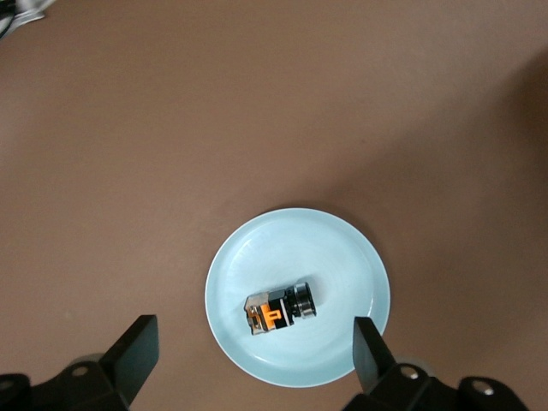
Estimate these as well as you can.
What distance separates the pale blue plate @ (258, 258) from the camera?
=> The pale blue plate @ (258, 258) sits about 34.1 cm away.
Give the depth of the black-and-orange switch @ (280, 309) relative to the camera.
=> Roughly 31.4 cm from the viewpoint.
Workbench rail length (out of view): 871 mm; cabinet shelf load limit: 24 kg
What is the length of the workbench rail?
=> 871 mm
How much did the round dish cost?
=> The photo doesn't show what the dish cost, so I can't tell.
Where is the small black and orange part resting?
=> It is on the pale blue plate.
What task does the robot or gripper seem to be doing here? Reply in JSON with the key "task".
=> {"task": "picking up a small part from a plate or placing it there"}
